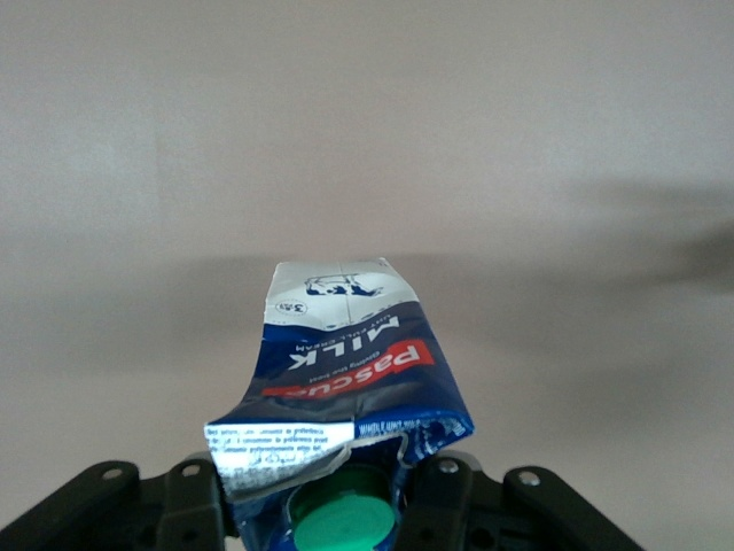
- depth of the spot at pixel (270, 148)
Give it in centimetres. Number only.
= 43.3
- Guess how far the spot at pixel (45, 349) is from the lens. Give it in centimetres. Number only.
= 45.2
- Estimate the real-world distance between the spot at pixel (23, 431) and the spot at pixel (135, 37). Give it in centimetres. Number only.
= 41.6
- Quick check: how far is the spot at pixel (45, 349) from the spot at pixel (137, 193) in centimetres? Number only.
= 19.0
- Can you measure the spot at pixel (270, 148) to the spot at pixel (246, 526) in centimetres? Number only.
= 38.3
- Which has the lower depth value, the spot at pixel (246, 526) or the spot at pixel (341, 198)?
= spot at pixel (246, 526)
